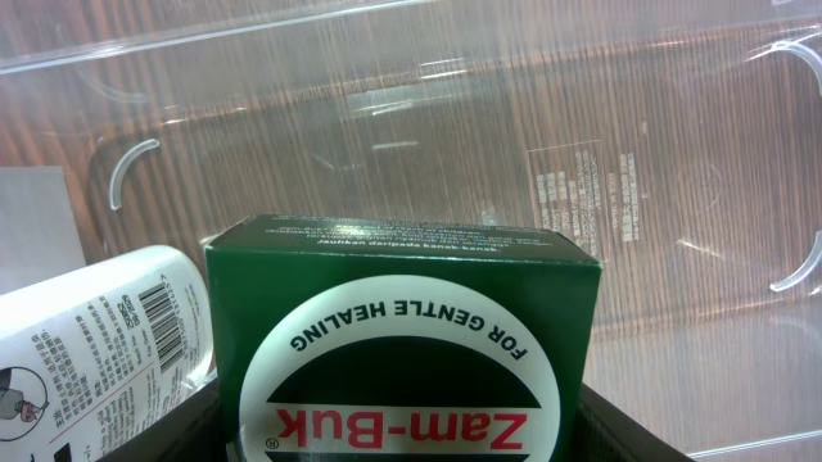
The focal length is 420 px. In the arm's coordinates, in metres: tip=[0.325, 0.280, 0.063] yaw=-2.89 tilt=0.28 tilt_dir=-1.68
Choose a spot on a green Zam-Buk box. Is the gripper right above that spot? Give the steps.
Green Zam-Buk box: pixel (403, 327)
Where the gripper would land: (406, 382)
Gap right in the picture ≈ -0.003 m
Gap up in the picture ≈ 0.023 m
Picture right, in the arm's axes = (cos(yaw), sin(yaw)) = (cos(-2.89), sin(-2.89)) = (-0.969, -0.249)
Picture up, in the arm's axes = (-sin(yaw), cos(yaw)) = (0.249, -0.969)
Move = gap right · picture right + gap up · picture up = -0.003 · (-0.969, -0.249) + 0.023 · (0.249, -0.969) = (0.009, -0.022) m
Target = tip + move = (0.325, 0.280) + (0.009, -0.022) = (0.334, 0.258) m
Length of the move = √(0.009² + (-0.022)²) = 0.024 m
Lined up (within 0.02 m)? 0.024 ≥ 0.02, so no
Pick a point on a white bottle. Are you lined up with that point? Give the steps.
White bottle: pixel (107, 342)
Where the gripper would land: (406, 382)
Gap right in the picture ≈ -0.078 m
Gap up in the picture ≈ 0.001 m
Picture right, in the arm's axes = (cos(yaw), sin(yaw)) = (cos(-2.89), sin(-2.89)) = (-0.969, -0.249)
Picture up, in the arm's axes = (-sin(yaw), cos(yaw)) = (0.249, -0.969)
Move = gap right · picture right + gap up · picture up = -0.078 · (-0.969, -0.249) + 0.001 · (0.249, -0.969) = (0.076, 0.018) m
Target = tip + move = (0.325, 0.280) + (0.076, 0.018) = (0.401, 0.298) m
Length of the move = √(0.076² + 0.018²) = 0.078 m
Lined up (within 0.02 m)? 0.078 ≥ 0.02, so no
